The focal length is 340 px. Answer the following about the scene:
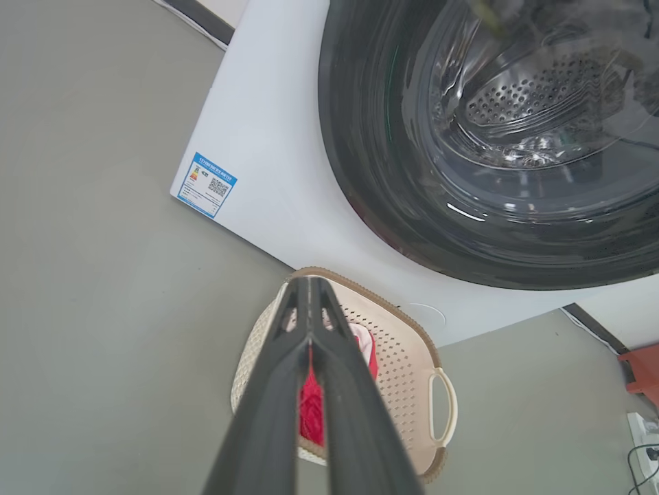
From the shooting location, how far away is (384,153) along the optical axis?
0.404 metres

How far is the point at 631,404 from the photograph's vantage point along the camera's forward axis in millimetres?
1237

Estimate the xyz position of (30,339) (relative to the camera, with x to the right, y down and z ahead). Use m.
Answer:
(-0.361, 0.112, 0.379)

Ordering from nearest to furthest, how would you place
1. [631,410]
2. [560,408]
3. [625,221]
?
[625,221] → [560,408] → [631,410]

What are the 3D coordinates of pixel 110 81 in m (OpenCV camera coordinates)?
(-0.426, -0.323, 0.611)

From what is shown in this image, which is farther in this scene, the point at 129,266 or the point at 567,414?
the point at 567,414

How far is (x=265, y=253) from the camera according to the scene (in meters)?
0.634

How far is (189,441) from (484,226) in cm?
47.9

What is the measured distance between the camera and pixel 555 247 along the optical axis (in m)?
0.441

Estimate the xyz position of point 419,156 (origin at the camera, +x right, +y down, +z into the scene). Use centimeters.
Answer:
(11.0, -11.2, 41.3)

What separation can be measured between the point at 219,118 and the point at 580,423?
1227 mm

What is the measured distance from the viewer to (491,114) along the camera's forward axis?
0.398 metres

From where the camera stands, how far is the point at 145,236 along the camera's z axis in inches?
20.35

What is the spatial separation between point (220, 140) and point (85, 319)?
0.978 ft

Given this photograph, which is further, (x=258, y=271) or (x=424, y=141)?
(x=258, y=271)

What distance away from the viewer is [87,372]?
39.9 cm

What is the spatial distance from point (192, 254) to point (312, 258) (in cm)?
20.4

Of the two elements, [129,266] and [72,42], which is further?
[72,42]

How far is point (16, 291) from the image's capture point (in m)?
0.390

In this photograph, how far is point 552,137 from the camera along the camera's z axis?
0.406 meters

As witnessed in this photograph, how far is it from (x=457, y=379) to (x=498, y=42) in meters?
0.668

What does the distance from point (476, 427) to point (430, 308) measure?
316mm

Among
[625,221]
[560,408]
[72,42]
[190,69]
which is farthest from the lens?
[560,408]
